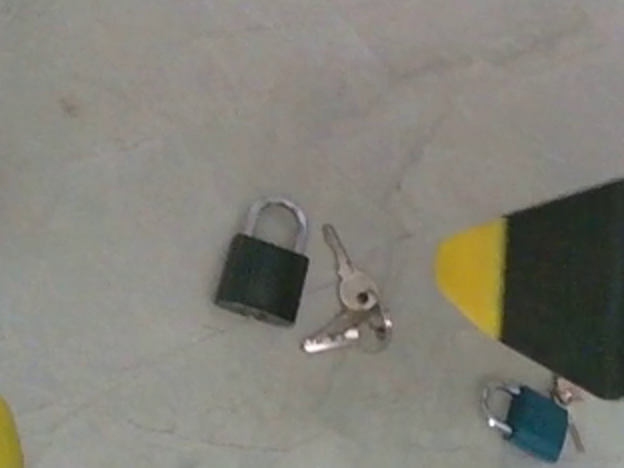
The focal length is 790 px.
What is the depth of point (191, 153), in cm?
32.1
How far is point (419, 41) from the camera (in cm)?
40.2
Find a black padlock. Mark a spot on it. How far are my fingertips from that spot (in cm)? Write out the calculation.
Where the fingertips would meet: pixel (385, 437), depth ≈ 9.3 cm
Black padlock: pixel (263, 277), depth ≈ 30.1 cm
Ahead = object depth - fingertip depth = 30.1 - 9.3 = 20.8 cm
Right of the fingertips ≈ -4.5 cm
Down from the fingertips ≈ 1.7 cm
Straight-line distance = √(ahead² + right² + down²) = √(20.8² + (-4.5)² + 1.7²) = 21.3 cm
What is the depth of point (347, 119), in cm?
36.3
